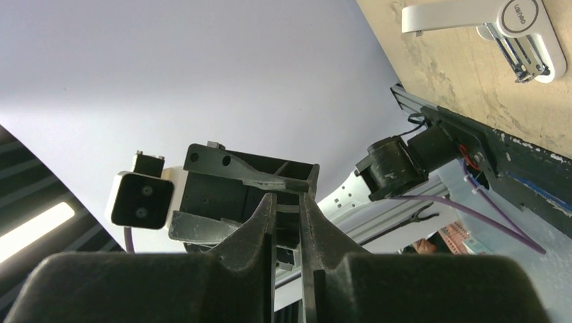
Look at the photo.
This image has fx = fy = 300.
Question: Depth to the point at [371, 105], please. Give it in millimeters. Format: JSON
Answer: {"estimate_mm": 736}

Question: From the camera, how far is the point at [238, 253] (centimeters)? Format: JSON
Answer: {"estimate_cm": 7.5}

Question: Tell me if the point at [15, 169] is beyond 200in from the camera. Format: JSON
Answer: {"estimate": false}

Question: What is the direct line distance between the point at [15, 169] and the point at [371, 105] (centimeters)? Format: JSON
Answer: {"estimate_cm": 216.1}

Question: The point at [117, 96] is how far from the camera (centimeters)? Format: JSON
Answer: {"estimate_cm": 76.9}

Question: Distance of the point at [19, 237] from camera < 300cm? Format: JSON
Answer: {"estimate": true}

